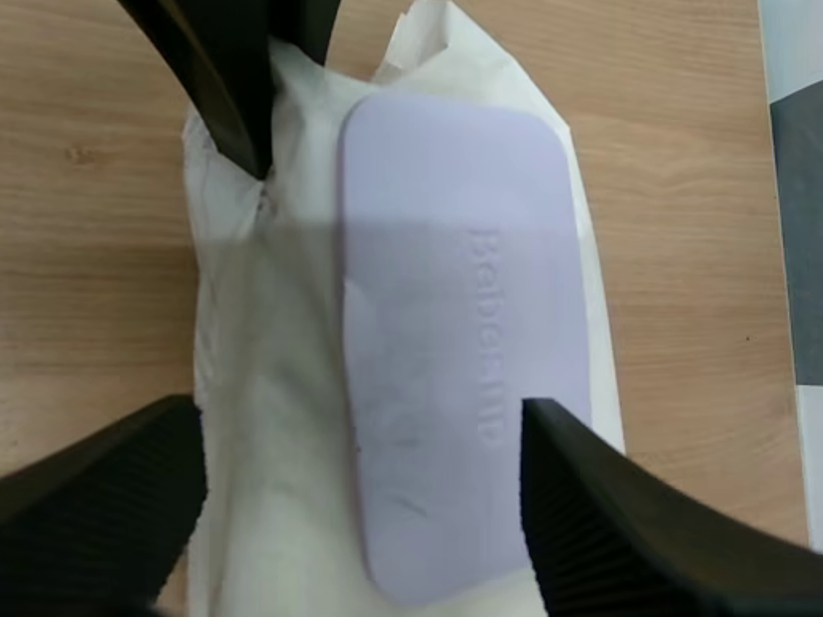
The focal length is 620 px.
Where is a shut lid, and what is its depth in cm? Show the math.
Position in the image: (459, 346)
Edges: (453, 99), (478, 584)
Apparent size = sqrt((478 - 453)^2 + (584 - 99)^2) = 486 px
Actual size ≈ 11.5 cm
Distance from the camera = focal length * actual size / apparent size = 620 * 11.5 / 486 = 14.7 cm
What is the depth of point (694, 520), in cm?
7.2
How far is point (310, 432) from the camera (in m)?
0.131
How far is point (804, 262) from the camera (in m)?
0.318
